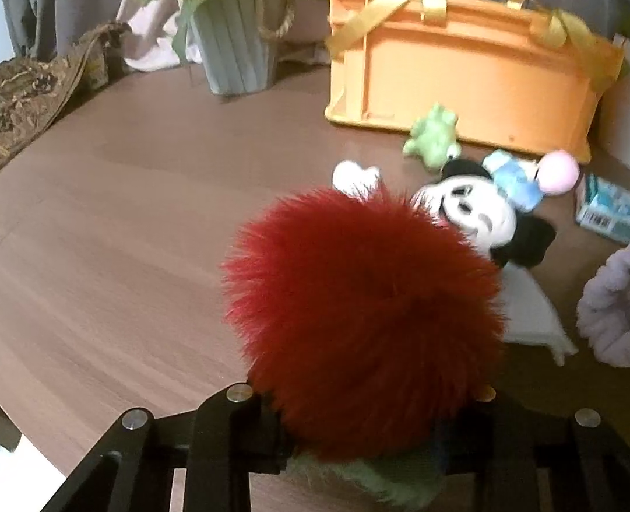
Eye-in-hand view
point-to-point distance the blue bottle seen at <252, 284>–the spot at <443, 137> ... Not in this picture.
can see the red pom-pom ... Yes.
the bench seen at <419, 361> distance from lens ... Bench not visible.
